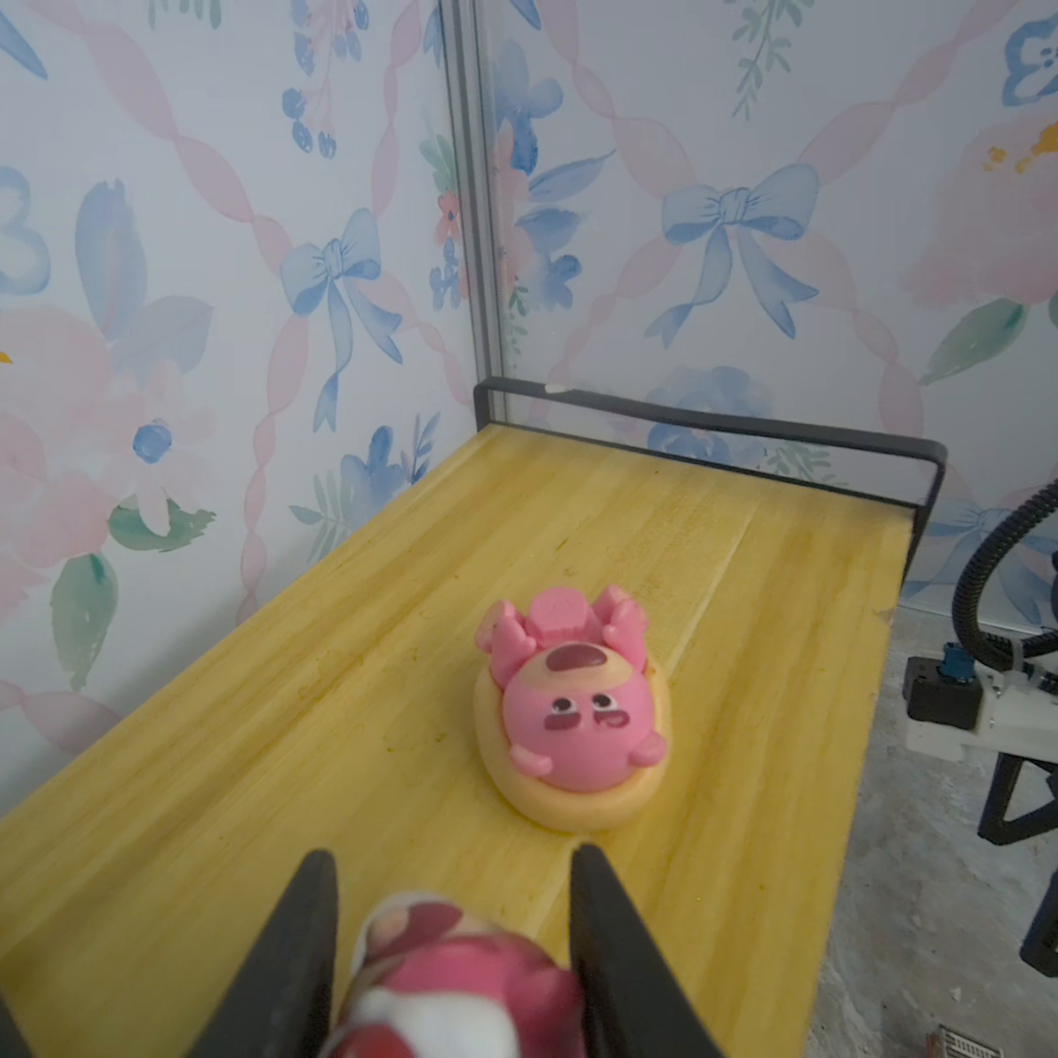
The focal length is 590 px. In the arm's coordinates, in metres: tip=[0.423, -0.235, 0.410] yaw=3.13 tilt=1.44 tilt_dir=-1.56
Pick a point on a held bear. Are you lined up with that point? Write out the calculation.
Held bear: pixel (452, 985)
Going straight down, the gripper lands at: (483, 1022)
Gap right in the picture: about 0.004 m
Gap up in the picture: about -0.022 m (measured in the arm's xy plane; from this camera angle, the point appears above the landing spot)
Picture right, in the arm's axes = (cos(yaw), sin(yaw)) = (cos(3.13), sin(3.13)) = (-1.000, 0.012)
Picture up, in the arm's axes = (-sin(yaw), cos(yaw)) = (-0.012, -1.000)
Move = gap right * picture right + gap up * picture up = 0.004 * (-1.000, 0.012) + (-0.022) * (-0.012, -1.000) = (-0.004, 0.022) m
Target = tip + move = (0.423, -0.235) + (-0.004, 0.022) = (0.419, -0.213) m
Length of the move = sqrt((-0.004)^2 + 0.022^2) = 0.022 m
Lined up (within 0.02 m)? 0.022 >= 0.02, so no
